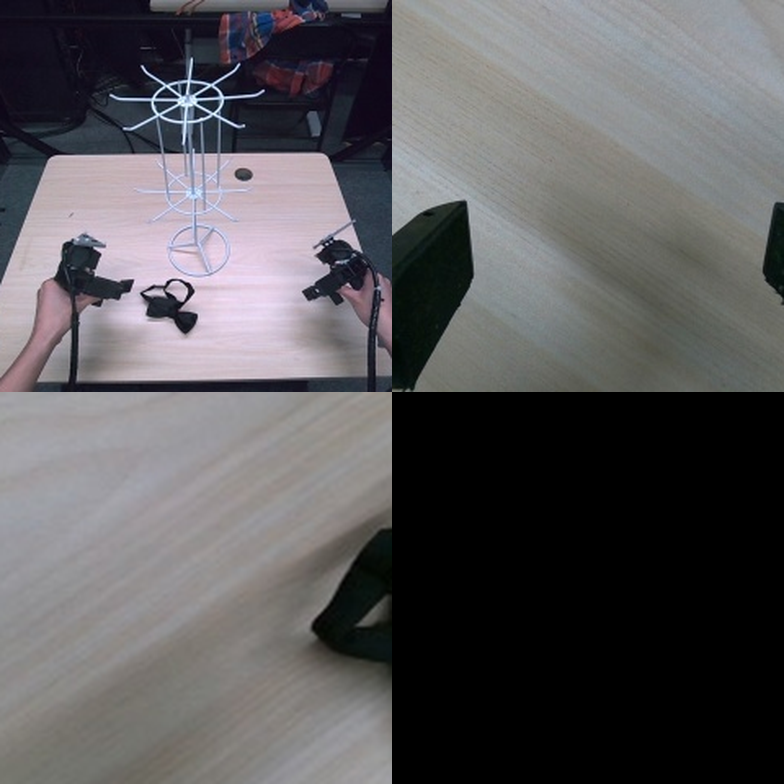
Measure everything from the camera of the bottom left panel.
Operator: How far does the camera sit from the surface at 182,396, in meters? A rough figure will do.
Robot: about 0.20m
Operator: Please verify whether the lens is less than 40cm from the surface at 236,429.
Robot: yes
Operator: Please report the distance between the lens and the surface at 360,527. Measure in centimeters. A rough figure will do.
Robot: about 20cm
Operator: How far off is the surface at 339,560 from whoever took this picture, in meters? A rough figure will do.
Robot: about 0.19m
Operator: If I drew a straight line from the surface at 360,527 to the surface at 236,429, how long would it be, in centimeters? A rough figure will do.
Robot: about 5cm
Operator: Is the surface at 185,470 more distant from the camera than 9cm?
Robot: yes
